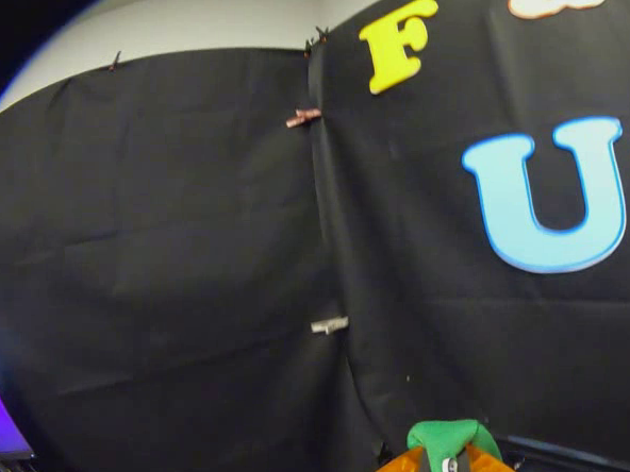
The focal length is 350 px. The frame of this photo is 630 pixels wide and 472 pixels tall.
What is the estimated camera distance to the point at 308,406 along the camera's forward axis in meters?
0.894

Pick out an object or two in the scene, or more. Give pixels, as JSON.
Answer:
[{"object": "green cloth", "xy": [448, 438]}]

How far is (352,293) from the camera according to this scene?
3.223 feet

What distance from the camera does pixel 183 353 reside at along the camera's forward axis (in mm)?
805

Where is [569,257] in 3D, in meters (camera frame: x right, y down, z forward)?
(0.446, 0.028, 0.500)

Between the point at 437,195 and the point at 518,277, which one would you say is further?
the point at 437,195

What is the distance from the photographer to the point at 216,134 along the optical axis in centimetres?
98.7

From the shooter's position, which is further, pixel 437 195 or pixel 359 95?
pixel 359 95

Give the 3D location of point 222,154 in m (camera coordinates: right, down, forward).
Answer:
(-0.286, -0.275, 0.983)

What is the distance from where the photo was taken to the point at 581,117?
1.534 ft

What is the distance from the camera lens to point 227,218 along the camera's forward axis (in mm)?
945

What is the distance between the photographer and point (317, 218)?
1.057 m

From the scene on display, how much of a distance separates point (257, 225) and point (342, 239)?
0.250 meters

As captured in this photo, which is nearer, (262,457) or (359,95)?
(262,457)

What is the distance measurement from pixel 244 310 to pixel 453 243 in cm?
56.4

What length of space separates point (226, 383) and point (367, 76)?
40.98 inches

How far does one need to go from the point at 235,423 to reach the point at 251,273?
0.460 m

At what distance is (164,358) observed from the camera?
78.0cm
